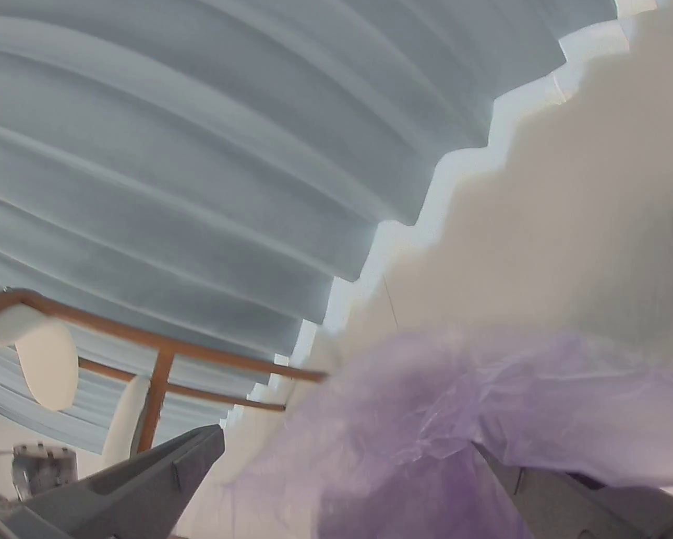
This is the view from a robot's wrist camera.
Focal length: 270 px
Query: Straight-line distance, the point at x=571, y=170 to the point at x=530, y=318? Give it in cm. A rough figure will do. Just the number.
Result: 23
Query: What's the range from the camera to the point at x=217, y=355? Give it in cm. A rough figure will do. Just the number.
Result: 47
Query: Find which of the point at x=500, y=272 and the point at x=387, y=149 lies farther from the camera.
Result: point at x=387, y=149
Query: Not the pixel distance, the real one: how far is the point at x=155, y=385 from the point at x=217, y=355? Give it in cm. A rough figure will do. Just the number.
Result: 13
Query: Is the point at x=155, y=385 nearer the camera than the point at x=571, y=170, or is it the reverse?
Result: point at x=571, y=170
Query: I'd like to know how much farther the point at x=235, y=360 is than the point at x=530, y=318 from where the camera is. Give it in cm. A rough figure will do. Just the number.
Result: 18
